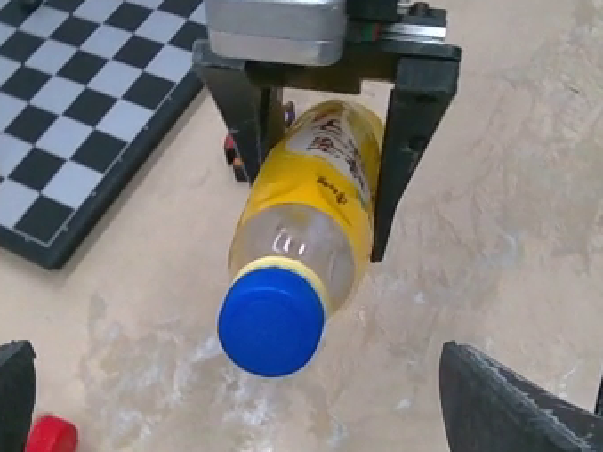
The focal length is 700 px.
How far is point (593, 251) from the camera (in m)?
0.482
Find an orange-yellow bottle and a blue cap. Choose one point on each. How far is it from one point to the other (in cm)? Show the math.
Orange-yellow bottle: at (303, 239), depth ≈ 22.6 cm
Blue cap: at (271, 319), depth ≈ 19.9 cm
Difference in the image plane ≈ 2.5 cm
Depth difference = 22.6 - 19.9 = 2.7 cm
Distance = √(difference in the image plane² + depth difference²) = √(2.5² + 2.7²) = 3.7 cm
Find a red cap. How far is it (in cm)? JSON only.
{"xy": [54, 436], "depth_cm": 40.1}
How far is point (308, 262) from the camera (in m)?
0.218
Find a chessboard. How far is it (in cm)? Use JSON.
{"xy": [66, 84], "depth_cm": 59.0}
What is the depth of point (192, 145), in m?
0.567
